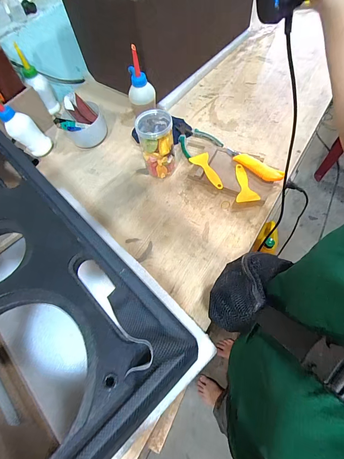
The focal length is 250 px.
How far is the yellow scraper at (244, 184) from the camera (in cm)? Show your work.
Endpoints: (239, 164), (240, 203)
Real size ≈ 9.9 cm
Size in pixels = sqrt((240 - 239)^2 + (203 - 164)^2) = 39 px
Distance from the camera = focal length * real size / size in pixels = 250 * 9.9 / 39 = 63.5 cm
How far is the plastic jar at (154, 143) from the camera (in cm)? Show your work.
Endpoints: (153, 108), (159, 178)
Real size ≈ 17.7 cm
Size in pixels = sqrt((159 - 153)^2 + (178 - 108)^2) = 70 px
Distance from the camera = focal length * real size / size in pixels = 250 * 17.7 / 70 = 63.2 cm
